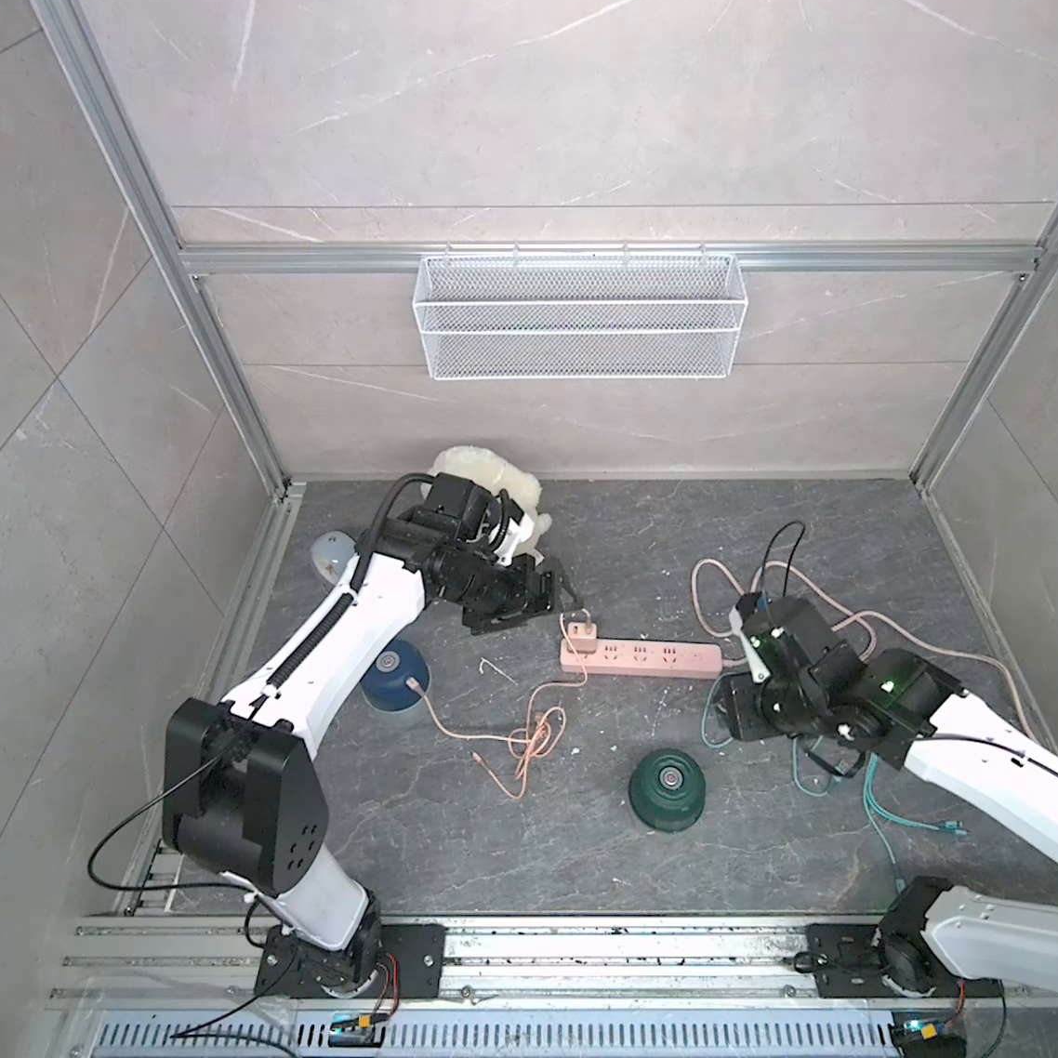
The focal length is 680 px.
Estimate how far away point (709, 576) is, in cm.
109.2
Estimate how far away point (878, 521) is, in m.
1.173
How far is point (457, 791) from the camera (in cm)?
87.6
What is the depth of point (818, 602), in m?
1.061
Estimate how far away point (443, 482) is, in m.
0.678
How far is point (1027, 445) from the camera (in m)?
1.017
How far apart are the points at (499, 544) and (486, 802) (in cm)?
36.1
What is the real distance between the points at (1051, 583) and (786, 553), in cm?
37.2
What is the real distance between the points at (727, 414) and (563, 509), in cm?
32.8
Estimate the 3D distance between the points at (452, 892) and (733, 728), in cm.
39.6
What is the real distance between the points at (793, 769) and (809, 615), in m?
0.384
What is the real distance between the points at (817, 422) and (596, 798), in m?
0.736
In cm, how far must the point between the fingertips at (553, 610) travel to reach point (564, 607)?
7.7
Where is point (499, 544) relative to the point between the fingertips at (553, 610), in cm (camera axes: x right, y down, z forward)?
-5.7, -8.2, -9.1
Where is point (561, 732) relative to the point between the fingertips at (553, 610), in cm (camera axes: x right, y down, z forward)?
0.9, 16.4, 5.5
